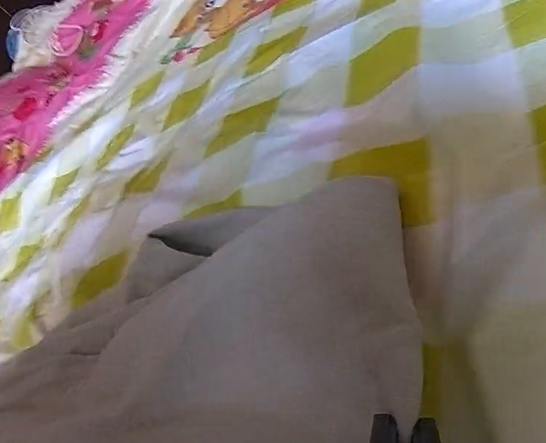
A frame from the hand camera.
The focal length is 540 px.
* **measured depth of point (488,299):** 18.2 cm
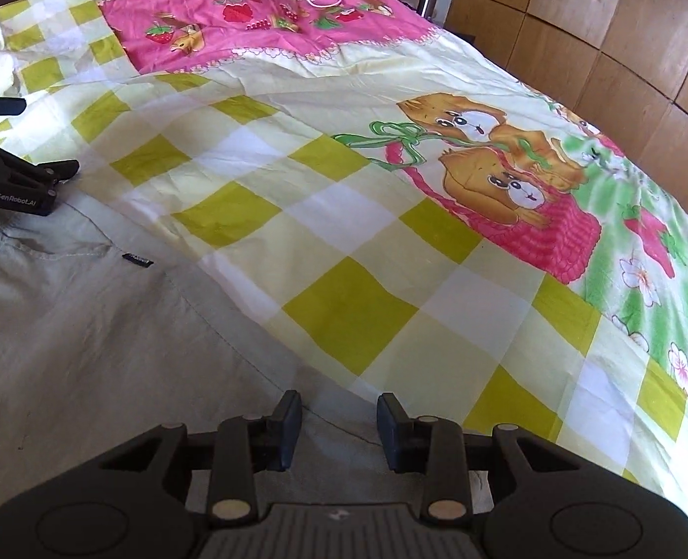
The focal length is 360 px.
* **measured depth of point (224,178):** 25.9 cm
